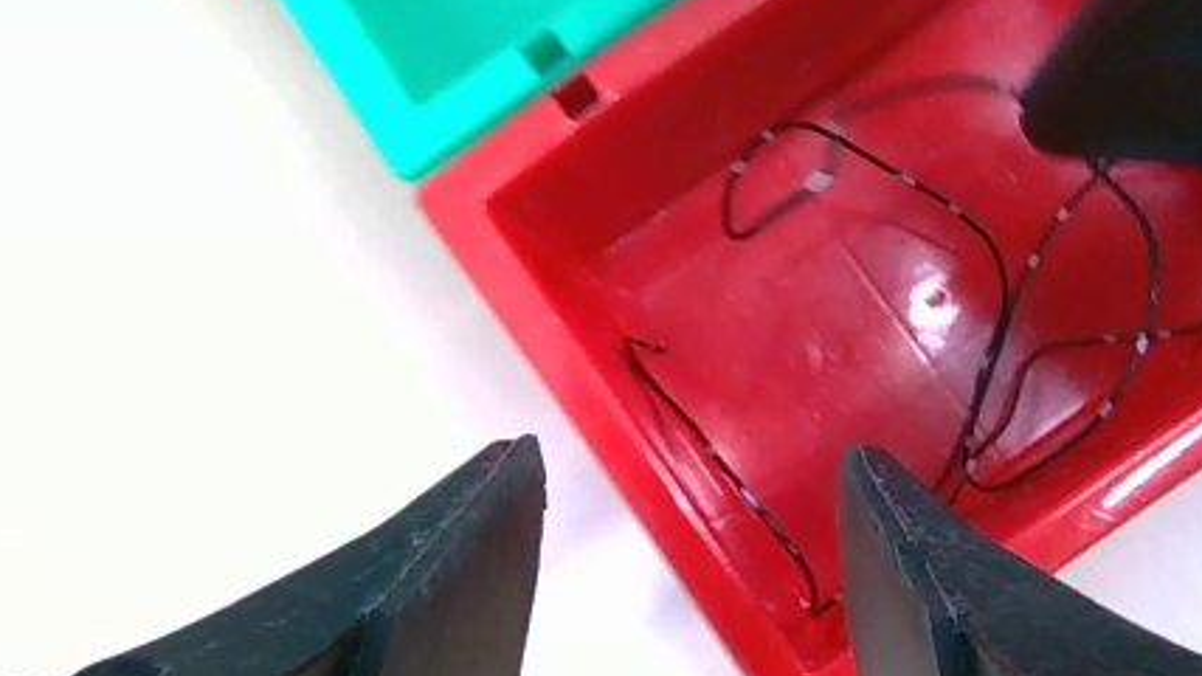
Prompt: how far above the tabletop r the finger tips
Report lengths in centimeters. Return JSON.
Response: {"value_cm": 12}

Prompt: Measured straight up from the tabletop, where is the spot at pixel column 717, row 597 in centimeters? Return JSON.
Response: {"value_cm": 8}

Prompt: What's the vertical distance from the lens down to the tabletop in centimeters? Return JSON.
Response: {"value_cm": 27}

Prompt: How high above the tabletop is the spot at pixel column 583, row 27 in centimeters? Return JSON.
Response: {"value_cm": 8}

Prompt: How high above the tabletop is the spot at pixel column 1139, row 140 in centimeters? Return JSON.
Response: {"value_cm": 8}

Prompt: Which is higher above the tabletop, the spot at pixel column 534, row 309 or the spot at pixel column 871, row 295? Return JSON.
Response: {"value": "spot at pixel column 534, row 309"}

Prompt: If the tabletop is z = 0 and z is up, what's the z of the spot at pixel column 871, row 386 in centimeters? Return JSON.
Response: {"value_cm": 0}

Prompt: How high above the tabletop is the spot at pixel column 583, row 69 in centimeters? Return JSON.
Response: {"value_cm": 8}

